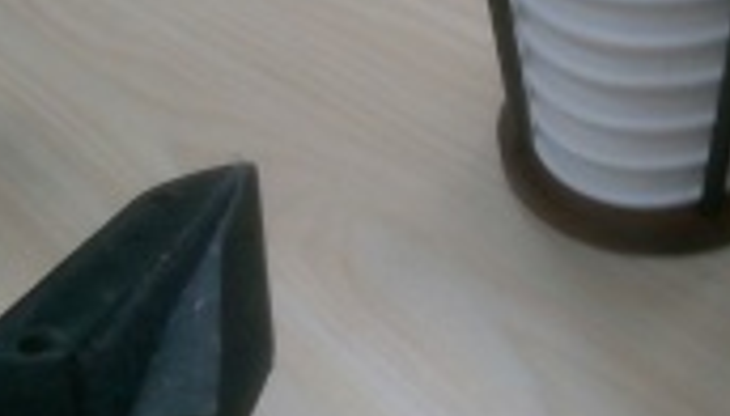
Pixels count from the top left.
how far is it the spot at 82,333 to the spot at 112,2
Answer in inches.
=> Approx. 15.9 inches.
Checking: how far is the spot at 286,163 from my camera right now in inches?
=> Approx. 13.5 inches.
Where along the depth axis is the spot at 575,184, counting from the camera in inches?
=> Approx. 11.1 inches.
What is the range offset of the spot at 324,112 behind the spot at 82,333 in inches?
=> Approx. 11.4 inches.
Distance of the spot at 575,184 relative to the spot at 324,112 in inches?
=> Approx. 4.5 inches.
